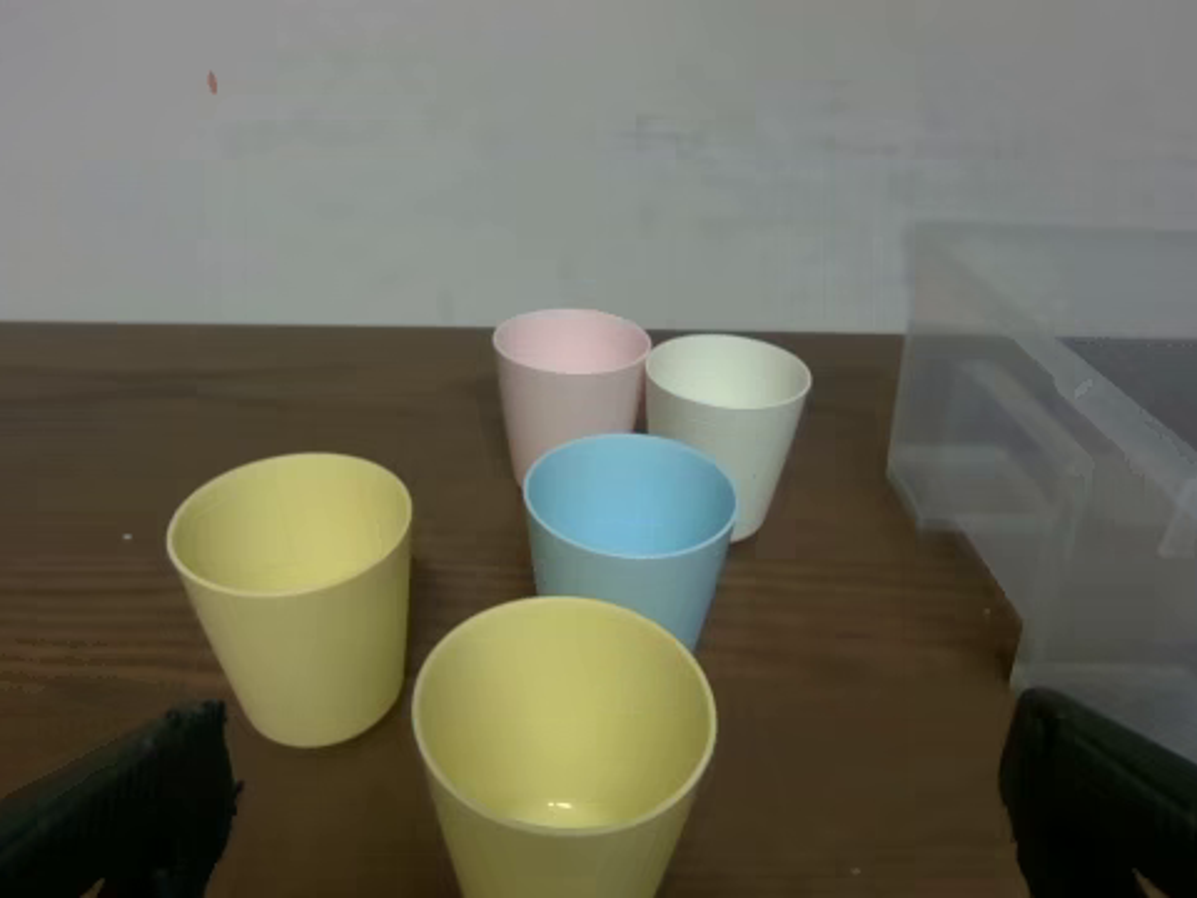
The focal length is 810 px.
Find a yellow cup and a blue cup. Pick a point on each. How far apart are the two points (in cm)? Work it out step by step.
Yellow cup: at (288, 532), depth: about 29.4 cm
Blue cup: at (627, 495), depth: about 32.1 cm
Offset in the image plane: about 12.5 cm
Depth offset = 32.1 - 29.4 = 2.7 cm
Distance = sqrt(offset in the image plane^2 + depth offset^2) = sqrt(12.5^2 + 2.7^2) = 12.8 cm
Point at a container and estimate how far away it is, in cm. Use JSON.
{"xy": [1140, 437], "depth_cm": 24.3}
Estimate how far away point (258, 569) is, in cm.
28.8
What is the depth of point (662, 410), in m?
0.355
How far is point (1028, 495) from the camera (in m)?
0.325
